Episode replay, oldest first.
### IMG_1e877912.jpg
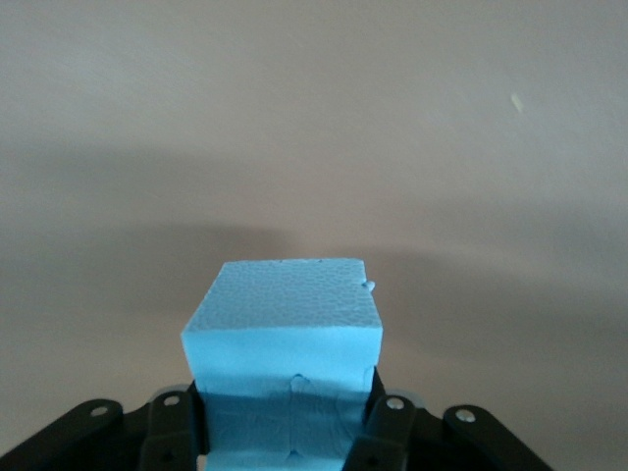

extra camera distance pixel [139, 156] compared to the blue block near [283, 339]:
14.5 cm
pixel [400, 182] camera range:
25.5 cm
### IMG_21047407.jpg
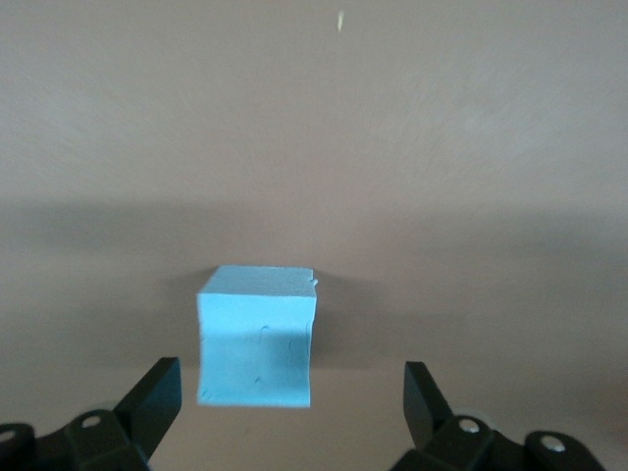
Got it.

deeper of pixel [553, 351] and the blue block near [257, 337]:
pixel [553, 351]
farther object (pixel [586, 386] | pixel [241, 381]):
pixel [586, 386]
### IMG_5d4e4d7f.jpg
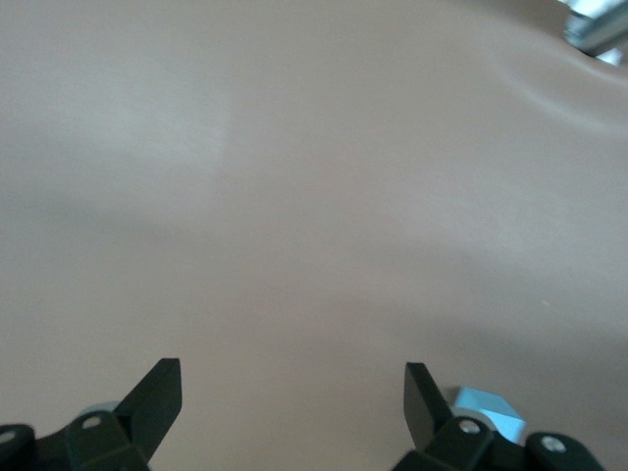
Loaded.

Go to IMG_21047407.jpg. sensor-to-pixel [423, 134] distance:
23.6 cm
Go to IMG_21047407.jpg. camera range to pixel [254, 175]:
23.7 cm
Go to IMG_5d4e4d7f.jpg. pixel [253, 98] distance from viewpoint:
49.1 cm
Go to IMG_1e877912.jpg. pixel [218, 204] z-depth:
26.5 cm
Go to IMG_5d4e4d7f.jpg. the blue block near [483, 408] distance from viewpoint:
50.0 cm
